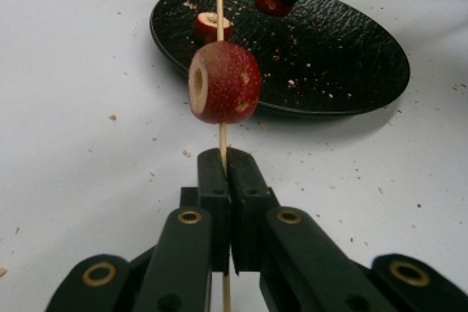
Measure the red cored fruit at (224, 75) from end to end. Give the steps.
Actual size ≈ 2.4 cm
Edges: (224, 42), (224, 122)
Size in the image = 122 - 42 = 80 px
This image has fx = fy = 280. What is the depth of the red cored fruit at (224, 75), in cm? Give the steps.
Distance = focal length * actual size / size in the image = 280 * 2.4 / 80 = 8.4 cm
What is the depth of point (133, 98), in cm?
19.5
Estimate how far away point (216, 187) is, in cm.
8.2
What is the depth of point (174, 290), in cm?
4.9
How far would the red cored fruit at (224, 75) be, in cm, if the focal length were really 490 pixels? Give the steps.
Distance = focal length * actual size / size in the image = 490 * 2.4 / 80 = 14.7 cm
